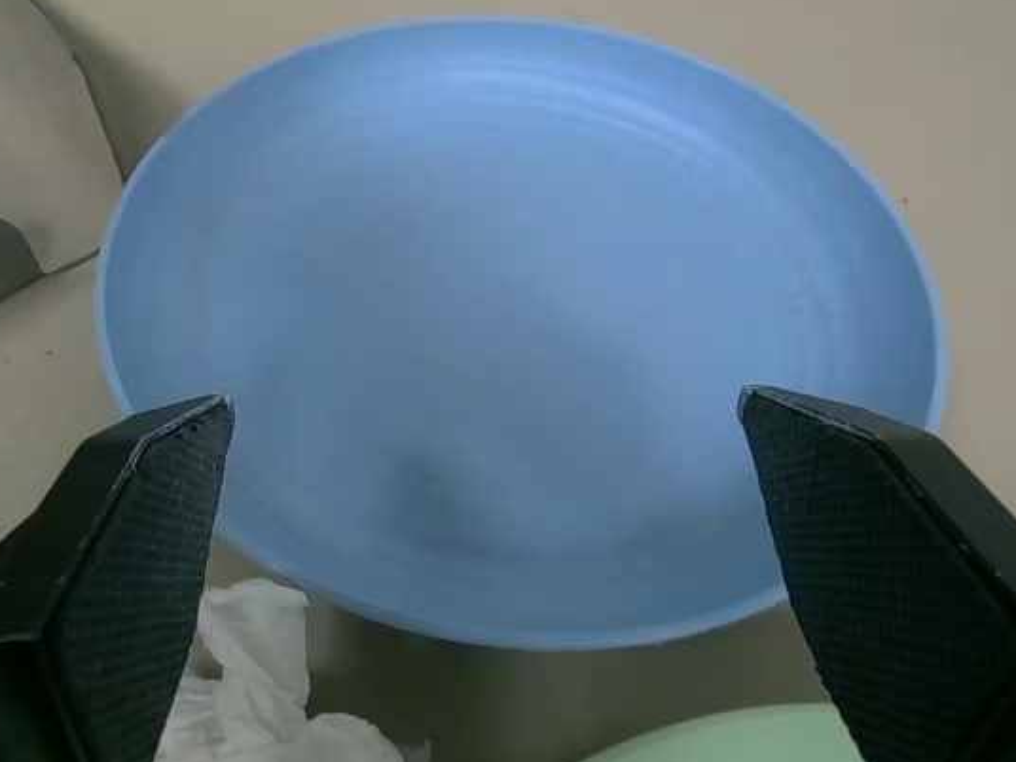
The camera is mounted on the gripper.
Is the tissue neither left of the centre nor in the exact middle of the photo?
no
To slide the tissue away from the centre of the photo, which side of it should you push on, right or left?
right
